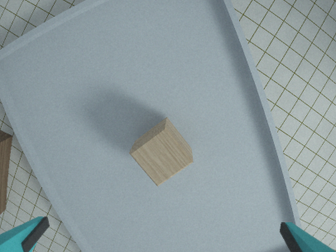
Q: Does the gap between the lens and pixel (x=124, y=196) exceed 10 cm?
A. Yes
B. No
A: A
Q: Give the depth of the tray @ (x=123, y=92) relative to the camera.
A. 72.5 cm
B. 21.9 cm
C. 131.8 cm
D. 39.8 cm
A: B
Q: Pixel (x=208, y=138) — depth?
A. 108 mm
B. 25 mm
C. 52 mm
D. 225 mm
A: D
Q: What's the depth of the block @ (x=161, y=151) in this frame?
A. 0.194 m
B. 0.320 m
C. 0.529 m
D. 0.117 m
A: A
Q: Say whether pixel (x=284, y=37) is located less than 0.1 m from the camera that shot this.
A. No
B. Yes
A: A
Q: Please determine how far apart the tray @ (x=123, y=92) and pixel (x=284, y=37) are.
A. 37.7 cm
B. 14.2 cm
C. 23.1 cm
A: B
